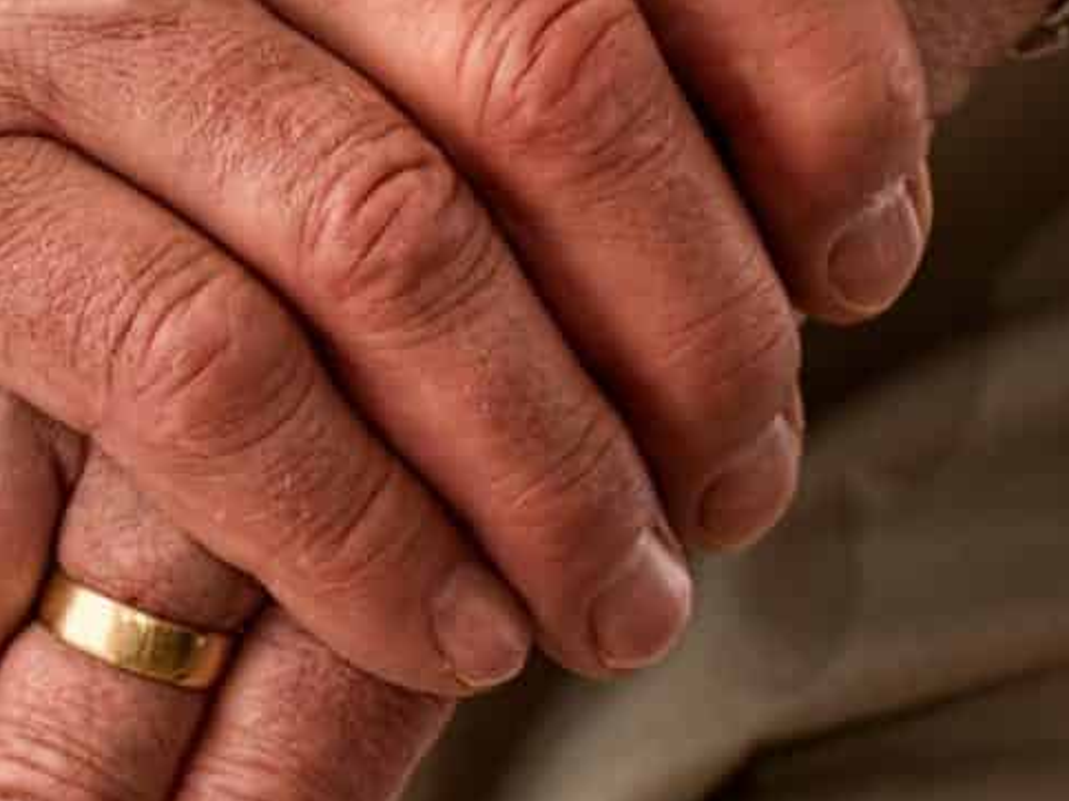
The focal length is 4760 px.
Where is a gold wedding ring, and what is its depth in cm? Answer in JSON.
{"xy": [129, 636], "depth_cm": 51.5}
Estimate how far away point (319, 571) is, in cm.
50.1
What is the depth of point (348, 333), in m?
0.493
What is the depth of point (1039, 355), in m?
0.612
